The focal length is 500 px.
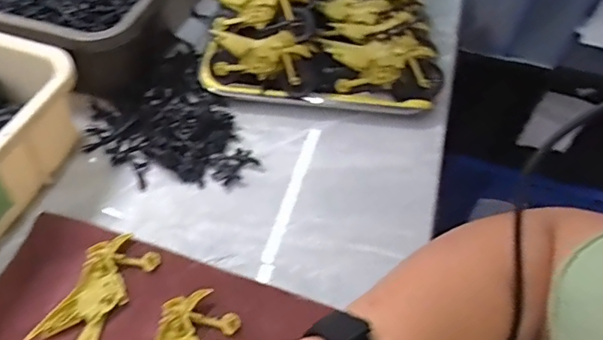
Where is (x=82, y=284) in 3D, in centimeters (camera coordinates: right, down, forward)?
(-17.7, 9.2, 39.6)

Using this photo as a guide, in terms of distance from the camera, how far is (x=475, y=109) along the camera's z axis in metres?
0.872

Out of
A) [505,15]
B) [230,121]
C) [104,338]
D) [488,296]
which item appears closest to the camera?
[488,296]

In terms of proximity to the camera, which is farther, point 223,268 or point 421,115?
point 421,115

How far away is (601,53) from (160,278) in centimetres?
64.6

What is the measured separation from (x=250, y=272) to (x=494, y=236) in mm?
194

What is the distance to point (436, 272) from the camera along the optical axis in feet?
1.042

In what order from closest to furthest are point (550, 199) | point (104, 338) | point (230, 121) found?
1. point (104, 338)
2. point (230, 121)
3. point (550, 199)

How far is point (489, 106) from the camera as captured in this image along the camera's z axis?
0.856m

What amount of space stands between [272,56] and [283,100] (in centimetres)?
5.2

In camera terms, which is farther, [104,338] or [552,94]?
[552,94]

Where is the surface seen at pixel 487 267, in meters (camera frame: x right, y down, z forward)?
(0.109, 0.057, 0.323)

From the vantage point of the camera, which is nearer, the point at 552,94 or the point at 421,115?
the point at 421,115

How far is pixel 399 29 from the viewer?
0.535 meters

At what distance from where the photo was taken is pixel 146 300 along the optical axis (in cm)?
40.0

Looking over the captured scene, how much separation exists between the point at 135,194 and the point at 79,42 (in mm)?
161

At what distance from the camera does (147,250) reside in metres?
0.425

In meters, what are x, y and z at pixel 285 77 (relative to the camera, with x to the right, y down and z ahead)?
(-0.018, -0.098, 0.525)

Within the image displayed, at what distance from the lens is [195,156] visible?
1.590 feet

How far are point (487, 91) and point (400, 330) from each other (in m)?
0.637

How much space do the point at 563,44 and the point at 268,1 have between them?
0.433m

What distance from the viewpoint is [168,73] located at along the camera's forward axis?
0.551 metres

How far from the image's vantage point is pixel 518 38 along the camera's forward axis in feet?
2.381
